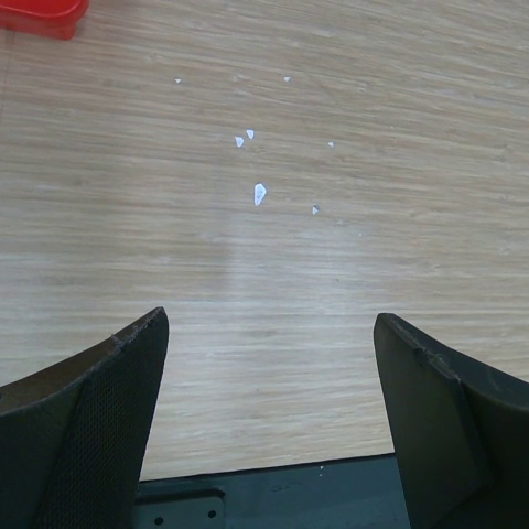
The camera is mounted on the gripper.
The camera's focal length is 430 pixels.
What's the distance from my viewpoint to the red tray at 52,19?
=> 21.3 cm.
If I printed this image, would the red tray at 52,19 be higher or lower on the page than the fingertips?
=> Higher.
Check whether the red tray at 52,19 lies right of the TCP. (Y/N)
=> N
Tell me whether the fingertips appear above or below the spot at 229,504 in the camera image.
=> Above.
